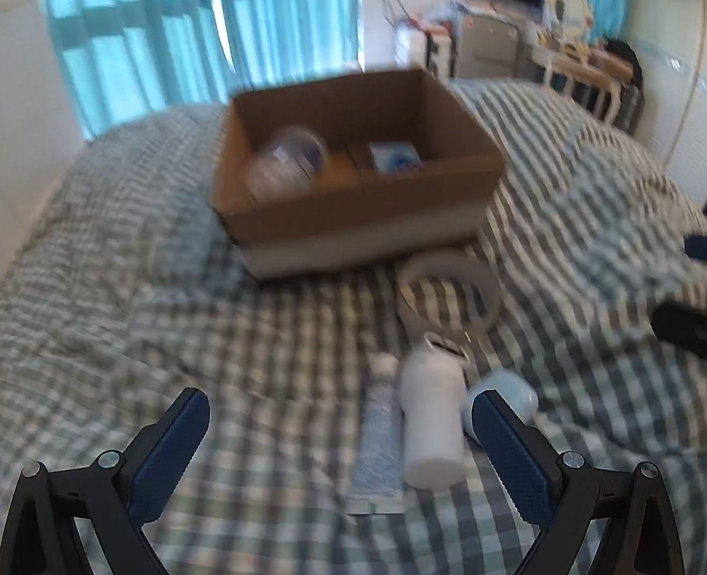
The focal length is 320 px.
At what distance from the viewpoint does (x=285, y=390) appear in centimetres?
21.8

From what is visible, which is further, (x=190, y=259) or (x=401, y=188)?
(x=190, y=259)

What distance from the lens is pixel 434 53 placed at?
4.689ft

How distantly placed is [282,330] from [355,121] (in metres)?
0.25

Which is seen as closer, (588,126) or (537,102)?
(588,126)

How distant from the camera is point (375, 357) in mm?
236

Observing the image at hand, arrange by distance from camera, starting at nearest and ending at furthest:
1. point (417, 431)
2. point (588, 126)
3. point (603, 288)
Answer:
point (417, 431)
point (603, 288)
point (588, 126)

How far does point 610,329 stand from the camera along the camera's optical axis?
0.527ft

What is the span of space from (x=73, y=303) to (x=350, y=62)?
2.34 m

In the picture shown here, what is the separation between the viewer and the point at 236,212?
190 mm

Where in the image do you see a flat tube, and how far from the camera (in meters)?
(379,444), 0.175 meters

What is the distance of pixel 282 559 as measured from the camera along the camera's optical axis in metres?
0.10

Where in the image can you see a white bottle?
(431, 424)

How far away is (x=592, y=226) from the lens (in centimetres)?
24.7

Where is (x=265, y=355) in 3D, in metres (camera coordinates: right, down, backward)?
(-0.066, 0.051, -0.230)

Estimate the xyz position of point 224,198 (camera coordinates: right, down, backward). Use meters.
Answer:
(-0.089, -0.063, -0.204)

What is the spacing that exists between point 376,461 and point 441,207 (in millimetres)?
182

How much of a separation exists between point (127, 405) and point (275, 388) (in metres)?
0.11

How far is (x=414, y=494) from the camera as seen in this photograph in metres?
0.14
